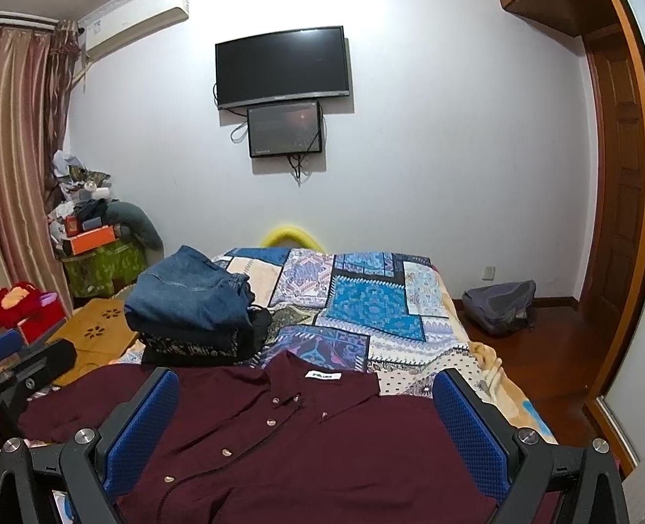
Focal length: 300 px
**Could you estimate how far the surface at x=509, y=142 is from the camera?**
Approx. 145.5 centimeters.

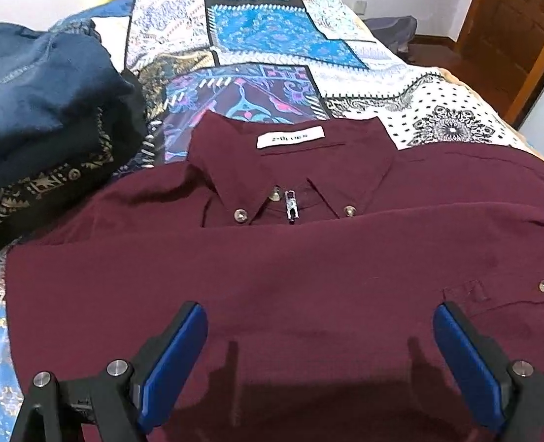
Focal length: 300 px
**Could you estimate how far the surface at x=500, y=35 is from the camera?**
Approx. 121.7 centimeters.

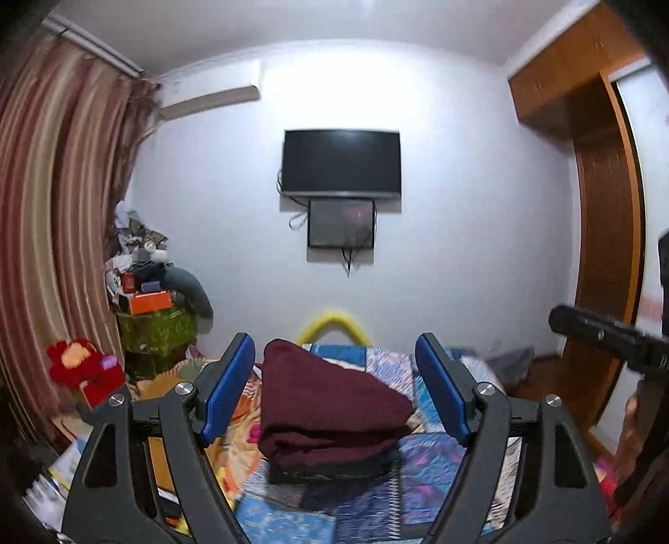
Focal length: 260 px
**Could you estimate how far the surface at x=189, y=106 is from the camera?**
Approx. 140.0 centimeters.

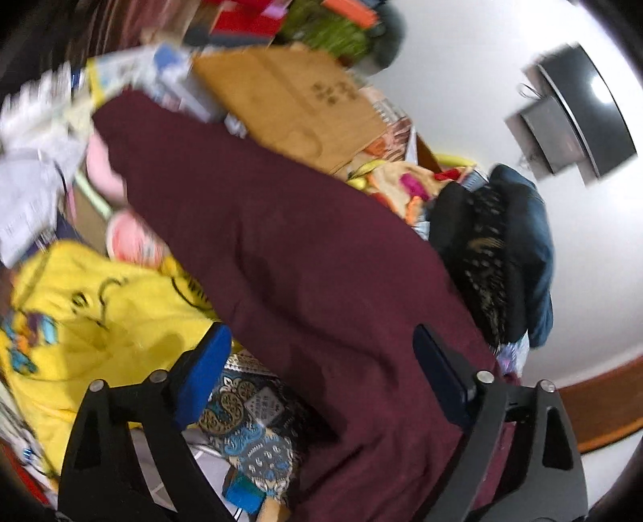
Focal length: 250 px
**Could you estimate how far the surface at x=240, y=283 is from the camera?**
Approx. 17.3 centimeters.

